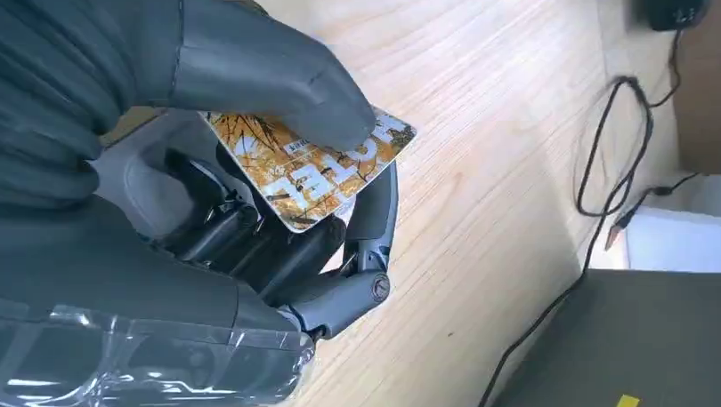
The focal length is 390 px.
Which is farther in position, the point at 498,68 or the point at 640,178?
the point at 640,178

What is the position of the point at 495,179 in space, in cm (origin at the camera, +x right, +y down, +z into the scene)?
(11.2, -2.0, 31.9)

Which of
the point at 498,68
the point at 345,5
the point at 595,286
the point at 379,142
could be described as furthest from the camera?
the point at 595,286

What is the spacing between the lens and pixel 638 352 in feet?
1.03

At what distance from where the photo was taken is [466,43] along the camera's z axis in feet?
0.90

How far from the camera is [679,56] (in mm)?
502

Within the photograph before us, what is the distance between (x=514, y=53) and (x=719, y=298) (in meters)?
0.26

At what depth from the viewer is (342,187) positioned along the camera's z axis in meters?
0.12

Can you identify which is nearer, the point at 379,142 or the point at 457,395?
the point at 379,142

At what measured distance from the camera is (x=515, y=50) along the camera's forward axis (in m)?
0.31

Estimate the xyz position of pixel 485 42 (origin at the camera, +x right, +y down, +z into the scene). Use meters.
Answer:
(0.093, -0.120, 0.284)

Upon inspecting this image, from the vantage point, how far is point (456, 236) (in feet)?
0.99

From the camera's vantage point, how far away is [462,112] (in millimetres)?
282

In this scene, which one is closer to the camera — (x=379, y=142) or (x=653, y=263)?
(x=379, y=142)

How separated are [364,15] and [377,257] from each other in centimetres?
15.3

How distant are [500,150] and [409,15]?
0.14 metres

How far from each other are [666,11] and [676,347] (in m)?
0.32

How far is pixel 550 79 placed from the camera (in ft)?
1.12

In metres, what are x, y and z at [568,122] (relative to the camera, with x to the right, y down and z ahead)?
(0.202, -0.079, 0.371)

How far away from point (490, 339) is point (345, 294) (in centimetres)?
28.2

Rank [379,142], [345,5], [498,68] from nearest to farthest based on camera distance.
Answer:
[379,142] → [345,5] → [498,68]

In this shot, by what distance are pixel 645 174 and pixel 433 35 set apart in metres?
0.43

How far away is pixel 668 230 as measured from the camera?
0.46 m
